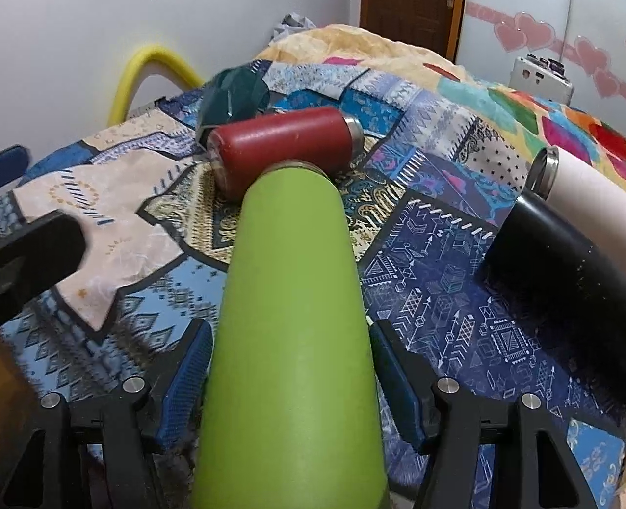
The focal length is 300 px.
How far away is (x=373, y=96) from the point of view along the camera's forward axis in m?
0.477

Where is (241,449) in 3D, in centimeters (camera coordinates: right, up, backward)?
(-1.8, -5.1, -6.6)

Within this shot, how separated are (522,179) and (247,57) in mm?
1587

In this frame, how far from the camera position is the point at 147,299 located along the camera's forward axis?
158 mm

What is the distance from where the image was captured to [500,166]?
43.3cm

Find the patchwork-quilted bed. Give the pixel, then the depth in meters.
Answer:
[469,299], 0.178 meters

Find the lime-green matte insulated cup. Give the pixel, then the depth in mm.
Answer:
(293,348), 87 mm

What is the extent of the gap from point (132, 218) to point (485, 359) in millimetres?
270

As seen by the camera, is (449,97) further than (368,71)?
No

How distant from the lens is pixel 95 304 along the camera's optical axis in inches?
5.88

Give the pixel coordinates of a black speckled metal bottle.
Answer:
[577,299]

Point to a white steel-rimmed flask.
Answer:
(592, 201)

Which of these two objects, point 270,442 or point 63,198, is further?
point 63,198

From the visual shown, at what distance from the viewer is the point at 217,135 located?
0.197m

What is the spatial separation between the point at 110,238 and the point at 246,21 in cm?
166.9

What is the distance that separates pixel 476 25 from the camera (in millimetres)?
1293

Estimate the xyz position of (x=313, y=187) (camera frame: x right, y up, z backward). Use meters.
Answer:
(0.000, 0.034, -0.154)

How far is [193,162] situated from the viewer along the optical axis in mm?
265

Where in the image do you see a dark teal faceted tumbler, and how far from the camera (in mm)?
(239, 91), 267 mm

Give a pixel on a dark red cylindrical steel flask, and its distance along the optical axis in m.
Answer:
(283, 147), 0.209 m

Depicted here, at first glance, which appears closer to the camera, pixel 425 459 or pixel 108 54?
pixel 425 459

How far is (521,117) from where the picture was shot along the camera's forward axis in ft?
1.662

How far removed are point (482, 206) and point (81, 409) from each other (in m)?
0.312
